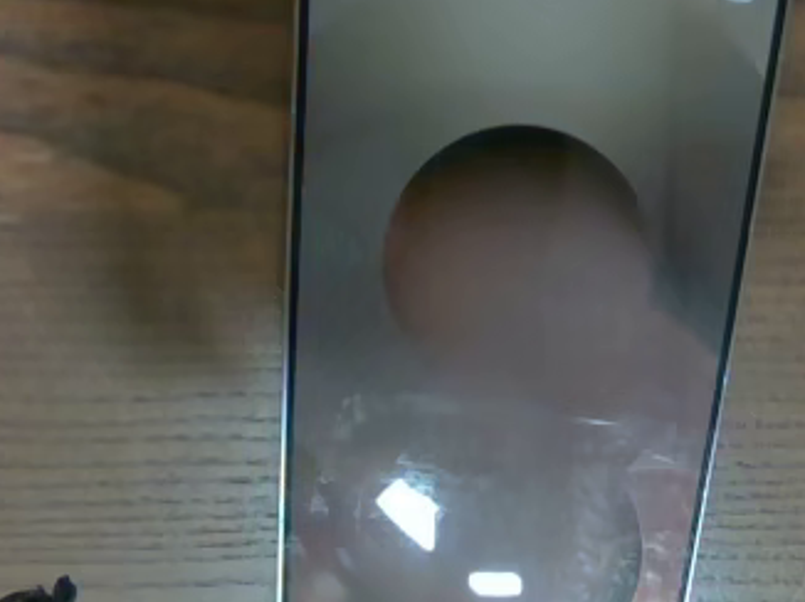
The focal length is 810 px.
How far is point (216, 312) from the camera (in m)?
0.144
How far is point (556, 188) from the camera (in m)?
0.132
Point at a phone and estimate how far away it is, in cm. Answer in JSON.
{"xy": [537, 72], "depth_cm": 12.7}
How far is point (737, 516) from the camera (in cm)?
15.9
